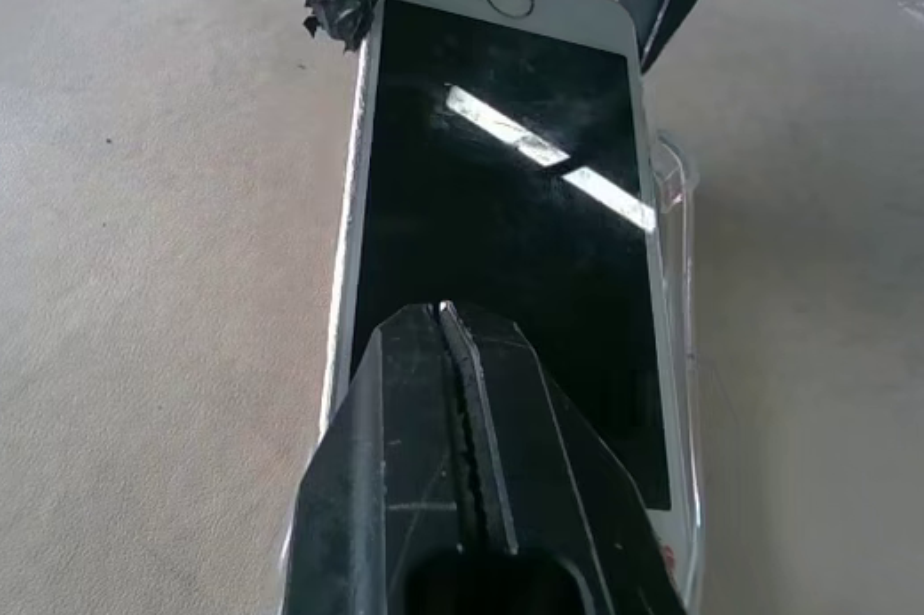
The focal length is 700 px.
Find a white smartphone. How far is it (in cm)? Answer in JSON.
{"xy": [500, 194], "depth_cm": 11.8}
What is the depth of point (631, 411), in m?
0.104
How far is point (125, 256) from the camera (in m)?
0.126
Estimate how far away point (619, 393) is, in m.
0.105
